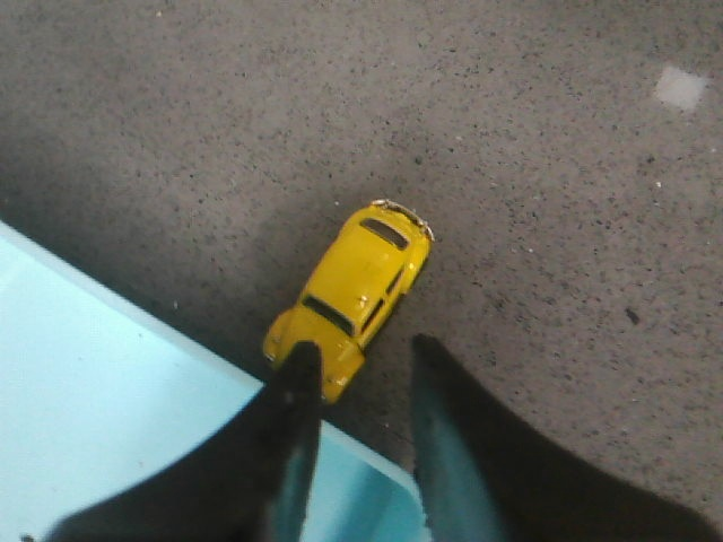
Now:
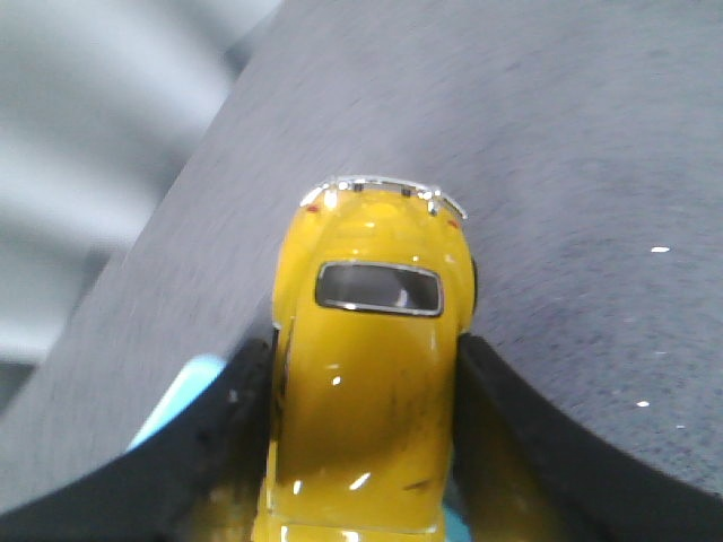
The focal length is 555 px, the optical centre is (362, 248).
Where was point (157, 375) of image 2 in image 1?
out of view
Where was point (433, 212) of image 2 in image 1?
moved
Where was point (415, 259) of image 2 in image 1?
moved
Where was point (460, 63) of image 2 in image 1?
out of view
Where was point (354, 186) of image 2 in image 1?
moved
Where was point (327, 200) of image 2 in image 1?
moved
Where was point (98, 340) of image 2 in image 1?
out of view
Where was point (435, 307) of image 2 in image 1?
moved
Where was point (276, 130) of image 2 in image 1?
out of view
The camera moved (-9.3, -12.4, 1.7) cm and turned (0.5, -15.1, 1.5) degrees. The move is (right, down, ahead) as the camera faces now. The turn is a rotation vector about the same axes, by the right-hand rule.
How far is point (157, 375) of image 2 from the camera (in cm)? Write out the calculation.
Same point in image 1: out of view, so can't triangulate
Estimated depth ≈ 38.5 cm
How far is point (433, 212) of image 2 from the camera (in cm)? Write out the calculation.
Same point in image 1: it moved, so can't triangulate
Estimated depth ≈ 13.0 cm
